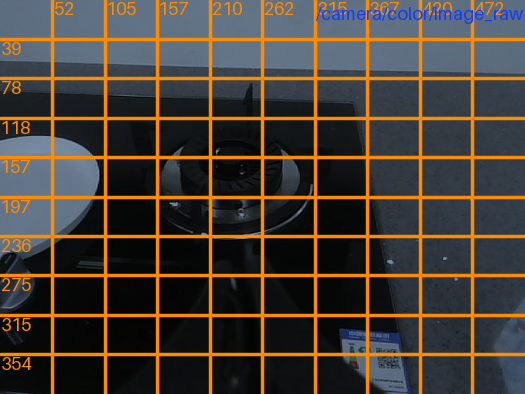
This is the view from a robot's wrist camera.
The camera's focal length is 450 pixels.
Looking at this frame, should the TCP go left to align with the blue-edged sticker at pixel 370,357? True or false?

False.

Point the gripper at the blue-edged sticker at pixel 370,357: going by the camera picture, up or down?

Down, in its own frame.

